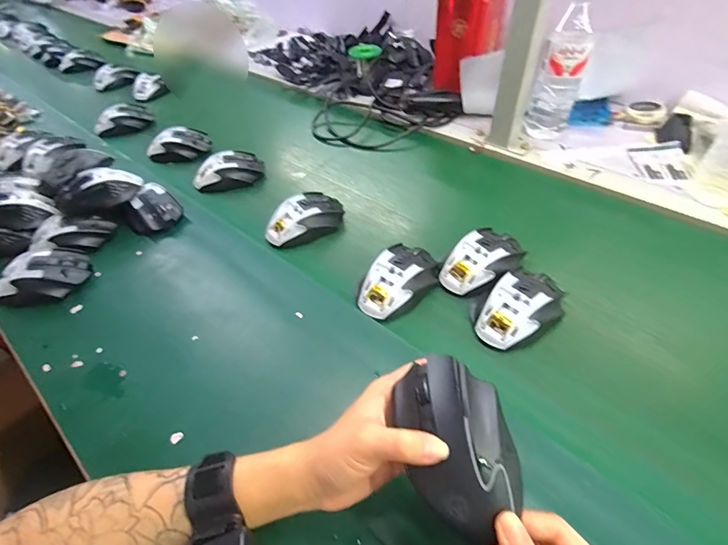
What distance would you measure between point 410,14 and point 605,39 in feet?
1.489

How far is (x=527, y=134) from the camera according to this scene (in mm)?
728

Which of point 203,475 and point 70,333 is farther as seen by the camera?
point 70,333

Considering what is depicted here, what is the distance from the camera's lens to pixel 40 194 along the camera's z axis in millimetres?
586

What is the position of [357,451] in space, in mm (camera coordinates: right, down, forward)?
(-5, 112, 259)

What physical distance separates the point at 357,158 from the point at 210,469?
55.6 centimetres

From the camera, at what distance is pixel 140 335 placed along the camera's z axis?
1.518ft

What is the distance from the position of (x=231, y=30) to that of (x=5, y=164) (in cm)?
78.6

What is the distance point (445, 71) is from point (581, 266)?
475 mm

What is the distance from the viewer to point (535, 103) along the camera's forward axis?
68.0 cm

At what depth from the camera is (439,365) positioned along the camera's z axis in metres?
0.289

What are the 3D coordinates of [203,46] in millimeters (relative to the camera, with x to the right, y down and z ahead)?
(-452, -633, 1134)

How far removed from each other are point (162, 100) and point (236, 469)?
96.7 cm

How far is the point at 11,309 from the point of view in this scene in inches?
19.87

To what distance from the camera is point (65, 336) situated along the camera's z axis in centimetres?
47.3

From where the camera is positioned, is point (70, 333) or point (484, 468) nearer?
point (484, 468)

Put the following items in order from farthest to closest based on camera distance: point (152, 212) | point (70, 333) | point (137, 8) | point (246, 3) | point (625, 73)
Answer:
point (137, 8)
point (246, 3)
point (625, 73)
point (152, 212)
point (70, 333)

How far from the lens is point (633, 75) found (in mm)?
732

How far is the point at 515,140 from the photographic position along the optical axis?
2.284 ft

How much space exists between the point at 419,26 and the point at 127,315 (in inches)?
34.12

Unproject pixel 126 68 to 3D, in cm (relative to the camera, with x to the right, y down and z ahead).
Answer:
(-60.6, -52.0, 101.9)

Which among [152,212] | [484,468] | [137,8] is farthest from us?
[137,8]

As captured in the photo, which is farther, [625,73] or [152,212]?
[625,73]
